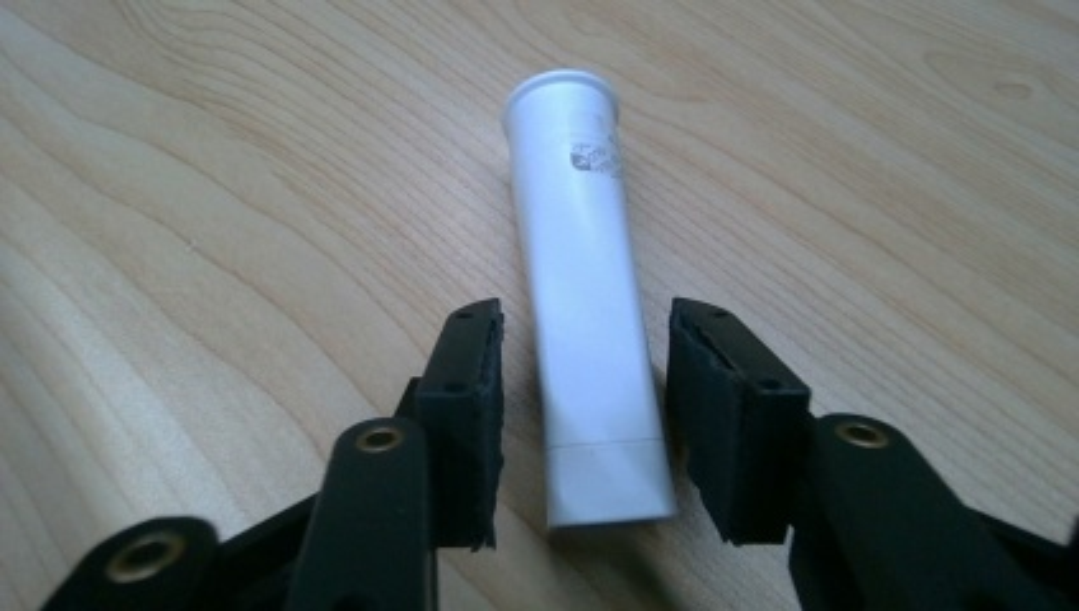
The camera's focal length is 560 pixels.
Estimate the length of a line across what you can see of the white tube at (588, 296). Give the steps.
Physical span ≈ 1.9 cm
Endpoints: (531, 303), (638, 291)
Span in pixels = √((638 - 531)² + (303 - 291)²) = 108 px
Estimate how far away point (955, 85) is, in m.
0.150
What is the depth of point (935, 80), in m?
0.151
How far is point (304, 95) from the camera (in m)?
0.149
